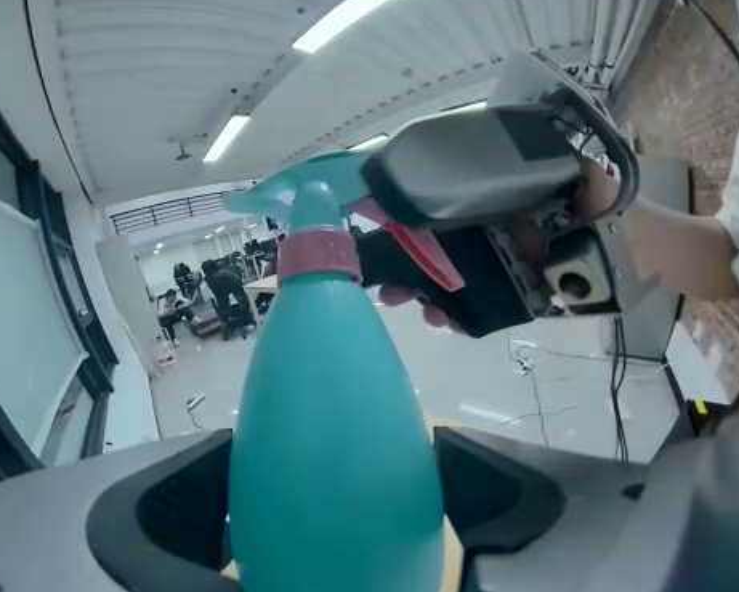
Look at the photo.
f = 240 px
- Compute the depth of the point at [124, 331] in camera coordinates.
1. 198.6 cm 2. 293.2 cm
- 1. 198.6 cm
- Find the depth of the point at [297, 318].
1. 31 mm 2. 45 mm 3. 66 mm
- 3. 66 mm
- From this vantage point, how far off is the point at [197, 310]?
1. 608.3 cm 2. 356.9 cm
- 2. 356.9 cm
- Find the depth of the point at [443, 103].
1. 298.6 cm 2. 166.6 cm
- 1. 298.6 cm
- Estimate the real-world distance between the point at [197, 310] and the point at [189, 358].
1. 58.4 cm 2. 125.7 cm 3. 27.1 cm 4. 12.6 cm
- 2. 125.7 cm
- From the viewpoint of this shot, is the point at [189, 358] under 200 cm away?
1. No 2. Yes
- 1. No
